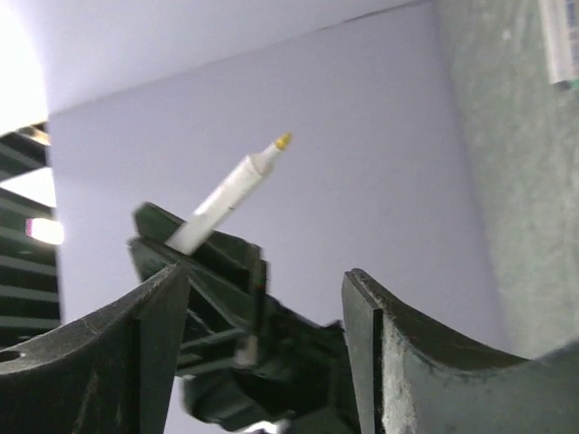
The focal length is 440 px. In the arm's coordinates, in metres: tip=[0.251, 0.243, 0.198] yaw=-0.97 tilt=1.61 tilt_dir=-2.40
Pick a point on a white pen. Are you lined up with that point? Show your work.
White pen: at (255, 166)
Spot straight below the gripper: right of the picture
Gap right in the picture ≈ 0.025 m (as if seen from straight overhead; perspective puts the point's pixel left of the landing spot)
Gap up in the picture ≈ -0.072 m
Picture right, in the arm's axes = (cos(yaw), sin(yaw)) = (cos(-0.97), sin(-0.97)) = (0.565, -0.825)
Picture up, in the arm's axes = (-sin(yaw), cos(yaw)) = (0.825, 0.565)
Move = gap right × picture right + gap up × picture up = 0.025 × (0.565, -0.825) + (-0.072) × (0.825, 0.565) = (-0.045, -0.061) m
New position = tip + move = (0.251, 0.243) + (-0.045, -0.061) = (0.206, 0.182) m
Length of the move = √((-0.045)² + (-0.061)²) = 0.076 m
Lined up (within 0.02 m)? 0.076 ≥ 0.02, so no
